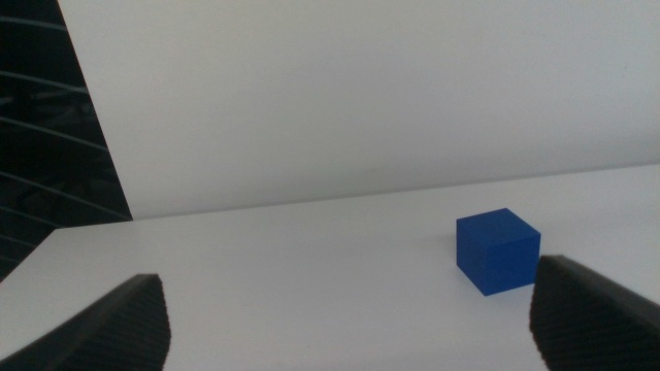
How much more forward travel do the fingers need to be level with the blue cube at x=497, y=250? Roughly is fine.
Looks like 9 inches.
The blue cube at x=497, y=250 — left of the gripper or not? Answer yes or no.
no
